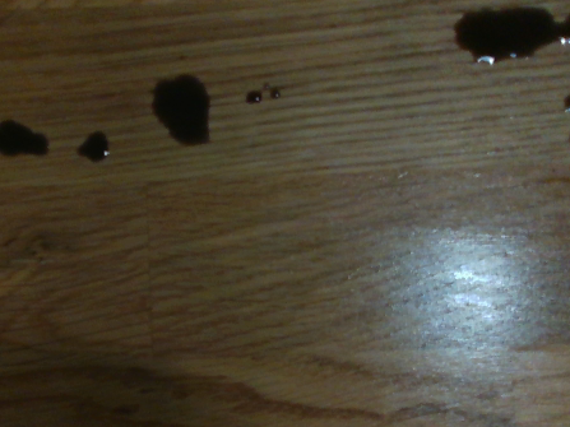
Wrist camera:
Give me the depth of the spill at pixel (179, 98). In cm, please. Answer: 23 cm
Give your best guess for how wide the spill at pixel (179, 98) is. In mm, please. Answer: 16 mm
